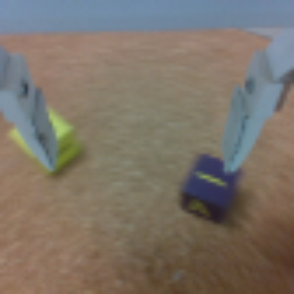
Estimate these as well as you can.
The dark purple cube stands 4 centimetres high.
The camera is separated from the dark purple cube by 26 centimetres.
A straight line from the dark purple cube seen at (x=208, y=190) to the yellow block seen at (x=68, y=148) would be 13 centimetres long.
